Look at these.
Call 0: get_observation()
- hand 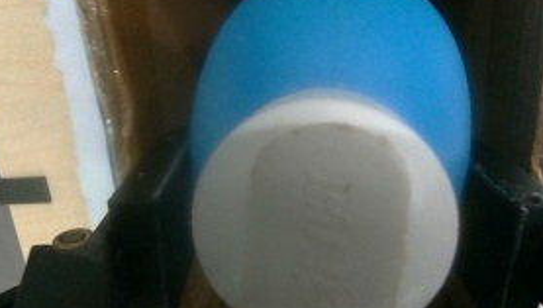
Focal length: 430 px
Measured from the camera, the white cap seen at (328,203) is 6.7 centimeters away.
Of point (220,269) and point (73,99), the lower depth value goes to point (220,269).
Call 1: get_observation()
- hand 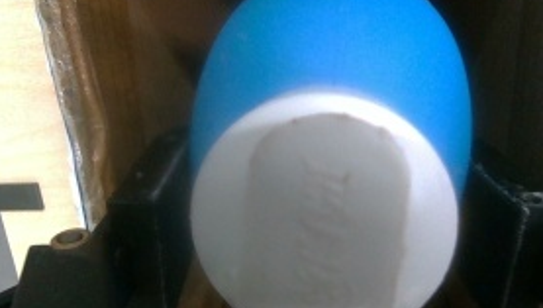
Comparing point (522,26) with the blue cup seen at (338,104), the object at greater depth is point (522,26).
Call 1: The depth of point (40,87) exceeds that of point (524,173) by 20.9 centimeters.
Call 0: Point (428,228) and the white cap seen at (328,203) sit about 1.7 centimeters from each other.
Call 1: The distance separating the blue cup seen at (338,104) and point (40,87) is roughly 28.3 centimeters.
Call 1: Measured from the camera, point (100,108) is 9.2 centimeters away.
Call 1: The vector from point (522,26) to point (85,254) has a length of 10.6 centimeters.
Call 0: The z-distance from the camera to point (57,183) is 32.5 centimeters.
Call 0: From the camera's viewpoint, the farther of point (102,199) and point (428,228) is point (102,199).
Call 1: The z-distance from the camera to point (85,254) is 6.7 centimeters.
